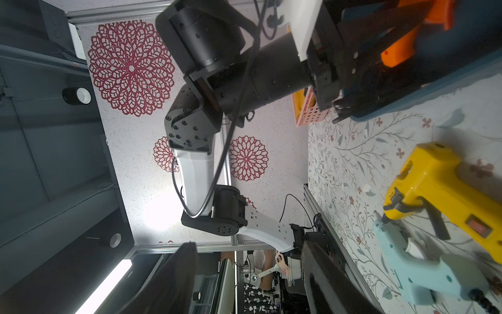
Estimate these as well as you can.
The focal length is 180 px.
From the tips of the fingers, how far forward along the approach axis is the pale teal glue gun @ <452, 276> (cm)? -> 3.8cm more.
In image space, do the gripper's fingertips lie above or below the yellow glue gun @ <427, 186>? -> The gripper's fingertips appear below the yellow glue gun @ <427, 186> in the camera image.
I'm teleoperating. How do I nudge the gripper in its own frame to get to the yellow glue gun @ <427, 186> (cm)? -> It's 18.7cm right, 2.4cm down and 9.0cm forward.
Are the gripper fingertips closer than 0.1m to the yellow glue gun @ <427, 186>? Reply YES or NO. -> NO
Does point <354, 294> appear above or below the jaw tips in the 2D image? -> Point <354, 294> appears below the jaw tips in the 2D image.
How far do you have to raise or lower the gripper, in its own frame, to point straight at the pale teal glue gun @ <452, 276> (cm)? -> Go 8.1cm down.
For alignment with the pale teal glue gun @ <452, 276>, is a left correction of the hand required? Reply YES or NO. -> NO
